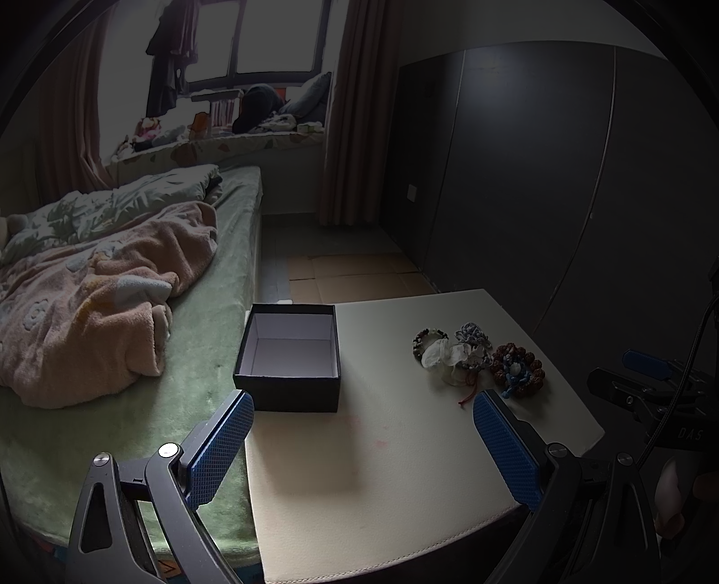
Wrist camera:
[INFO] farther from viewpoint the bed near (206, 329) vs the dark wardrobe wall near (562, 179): The dark wardrobe wall
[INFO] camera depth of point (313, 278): 51.2 in
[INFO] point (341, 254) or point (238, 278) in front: Point (238, 278)
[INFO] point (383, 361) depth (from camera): 13.8 in
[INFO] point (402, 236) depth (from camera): 62.6 in
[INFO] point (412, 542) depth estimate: 6.8 in
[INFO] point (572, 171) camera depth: 20.7 in
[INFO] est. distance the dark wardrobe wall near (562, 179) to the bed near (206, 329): 36.0 in
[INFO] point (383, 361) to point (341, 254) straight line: 48.7 in
